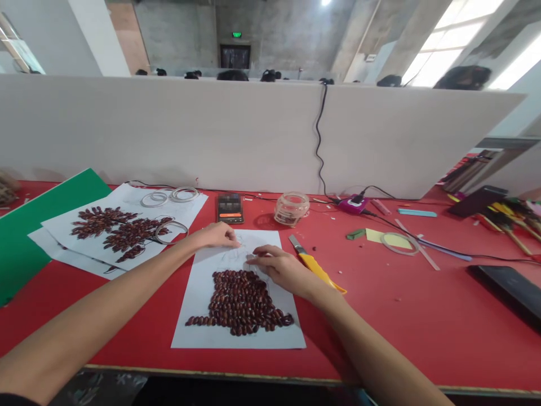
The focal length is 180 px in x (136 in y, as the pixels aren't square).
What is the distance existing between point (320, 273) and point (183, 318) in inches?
11.22

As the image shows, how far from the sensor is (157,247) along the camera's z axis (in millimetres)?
390

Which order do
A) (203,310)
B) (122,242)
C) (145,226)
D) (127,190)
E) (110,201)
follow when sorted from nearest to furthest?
1. (203,310)
2. (122,242)
3. (145,226)
4. (110,201)
5. (127,190)

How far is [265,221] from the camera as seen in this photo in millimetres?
531

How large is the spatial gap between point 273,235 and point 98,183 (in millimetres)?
566

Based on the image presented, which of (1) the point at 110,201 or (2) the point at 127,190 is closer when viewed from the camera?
(1) the point at 110,201

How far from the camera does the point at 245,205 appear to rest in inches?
22.74

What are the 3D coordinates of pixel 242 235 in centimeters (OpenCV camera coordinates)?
(-7.6, 11.4, 46.8)

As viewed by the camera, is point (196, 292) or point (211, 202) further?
point (211, 202)

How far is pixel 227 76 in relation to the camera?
0.784 m

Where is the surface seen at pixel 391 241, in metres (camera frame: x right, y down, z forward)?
(0.319, 0.135, 0.543)

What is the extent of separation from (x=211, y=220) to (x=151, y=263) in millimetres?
265

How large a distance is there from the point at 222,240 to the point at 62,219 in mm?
407

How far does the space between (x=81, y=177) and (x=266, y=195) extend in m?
0.560

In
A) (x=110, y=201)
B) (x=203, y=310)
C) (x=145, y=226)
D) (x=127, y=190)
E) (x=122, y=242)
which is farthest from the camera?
(x=127, y=190)

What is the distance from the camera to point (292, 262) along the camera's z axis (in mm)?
343

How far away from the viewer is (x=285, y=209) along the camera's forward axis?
0.475 m

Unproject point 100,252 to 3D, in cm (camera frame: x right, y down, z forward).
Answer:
(-39.8, 15.4, 35.3)

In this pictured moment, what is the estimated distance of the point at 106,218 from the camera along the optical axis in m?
0.434

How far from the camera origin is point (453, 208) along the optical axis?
2.452ft

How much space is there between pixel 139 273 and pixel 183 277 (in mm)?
142

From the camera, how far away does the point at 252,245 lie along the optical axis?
0.451 metres

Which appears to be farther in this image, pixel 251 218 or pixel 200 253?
pixel 251 218
